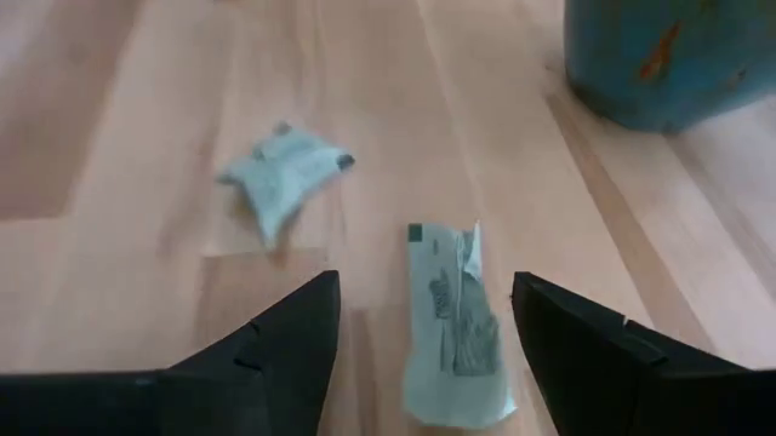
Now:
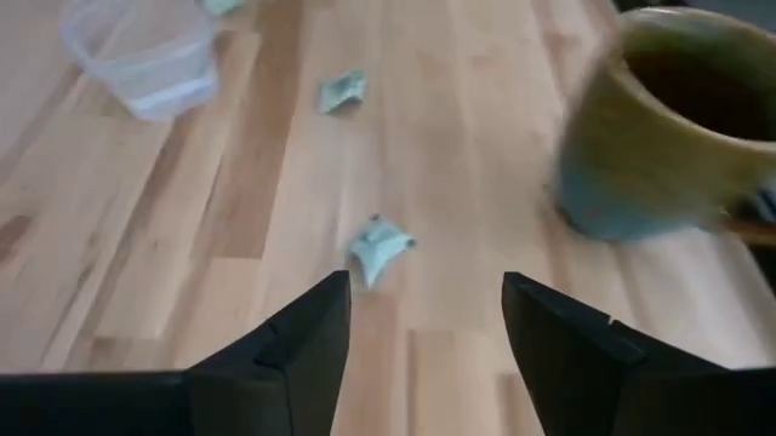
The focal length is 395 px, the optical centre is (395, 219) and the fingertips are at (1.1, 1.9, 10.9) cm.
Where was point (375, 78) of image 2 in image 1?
out of view
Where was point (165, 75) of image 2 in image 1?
out of view
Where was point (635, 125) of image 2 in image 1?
out of view
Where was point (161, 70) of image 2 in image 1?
out of view
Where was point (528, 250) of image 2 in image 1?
[541, 154]
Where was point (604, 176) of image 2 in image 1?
out of view
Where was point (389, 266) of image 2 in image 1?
[312, 198]
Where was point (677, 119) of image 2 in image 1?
out of view
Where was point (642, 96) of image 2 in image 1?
out of view
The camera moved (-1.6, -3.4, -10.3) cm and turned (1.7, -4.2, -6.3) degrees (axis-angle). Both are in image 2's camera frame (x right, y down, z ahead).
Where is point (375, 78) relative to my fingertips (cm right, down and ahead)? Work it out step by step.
Match in image 1: out of view, so can't triangulate
Estimated depth ≈ 33.7 cm
Right of the camera = (x - centre x) × depth / focal length = (375 - 395) × 33.7 / 395 = -1.7 cm
Down from the camera = (y - centre y) × depth / focal length = (78 - 219) × 33.7 / 395 = -12.0 cm
Offset = (right, down, depth) - fingertips = (-1.7, -12.0, 33.7) - (1.1, 1.9, 10.9) = (-2.8, -13.9, 22.8) cm
Would the fingertips close on that exact spot? no
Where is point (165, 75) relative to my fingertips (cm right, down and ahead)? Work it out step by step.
Match in image 1: out of view, so can't triangulate
Estimated depth ≈ 26.4 cm
Right of the camera ≈ -15.6 cm
Down from the camera ≈ -9.7 cm
Offset = (right, down, depth) - fingertips = (-15.6, -9.7, 26.4) - (1.1, 1.9, 10.9) = (-16.7, -11.6, 15.5) cm
Would the fingertips close on that exact spot? no
